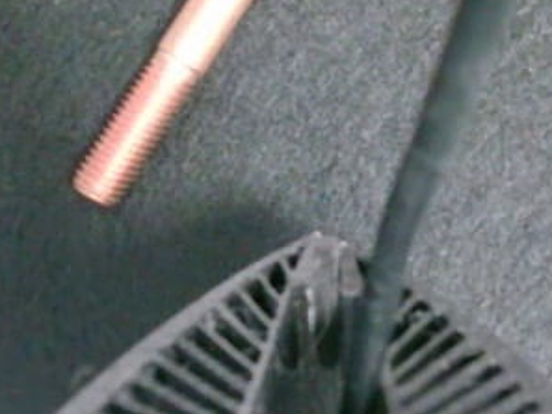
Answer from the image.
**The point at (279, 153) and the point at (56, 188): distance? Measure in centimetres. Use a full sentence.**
The segment joining the point at (279, 153) and the point at (56, 188) has a length of 4.3 centimetres.

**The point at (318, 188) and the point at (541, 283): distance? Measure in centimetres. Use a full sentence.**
The segment joining the point at (318, 188) and the point at (541, 283) has a length of 4.3 centimetres.

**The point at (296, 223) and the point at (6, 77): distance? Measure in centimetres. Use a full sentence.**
The segment joining the point at (296, 223) and the point at (6, 77) has a length of 6.6 centimetres.

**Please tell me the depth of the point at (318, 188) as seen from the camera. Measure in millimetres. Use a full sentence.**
The point at (318, 188) appears at a camera distance of 154 millimetres.

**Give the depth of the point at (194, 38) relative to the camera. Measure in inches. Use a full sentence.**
The distance from the camera to the point at (194, 38) is 6.2 inches.

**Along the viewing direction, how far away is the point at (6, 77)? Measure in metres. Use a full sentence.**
In this image, the depth of the point at (6, 77) is roughly 0.173 metres.

